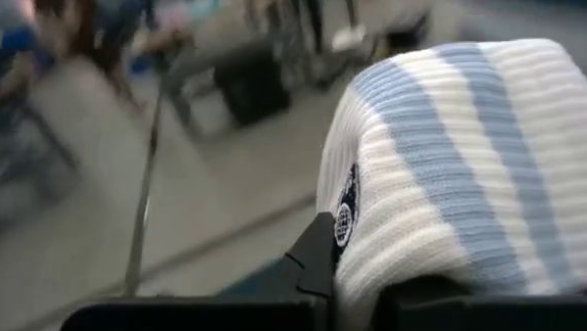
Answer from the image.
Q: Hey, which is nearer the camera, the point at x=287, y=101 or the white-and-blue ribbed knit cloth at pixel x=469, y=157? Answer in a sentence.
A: Comparing how far the point at x=287, y=101 and the white-and-blue ribbed knit cloth at pixel x=469, y=157 are from the camera, the nearer is the white-and-blue ribbed knit cloth at pixel x=469, y=157.
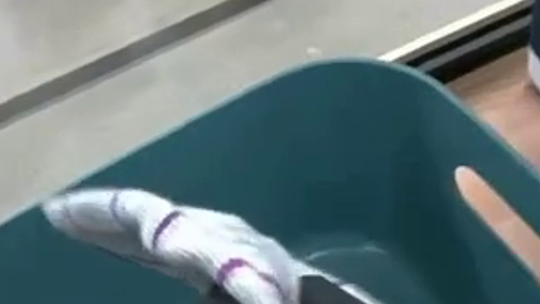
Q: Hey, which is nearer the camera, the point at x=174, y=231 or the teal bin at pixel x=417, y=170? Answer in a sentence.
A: Comparing how far the point at x=174, y=231 and the teal bin at pixel x=417, y=170 are from the camera, the nearer is the point at x=174, y=231.
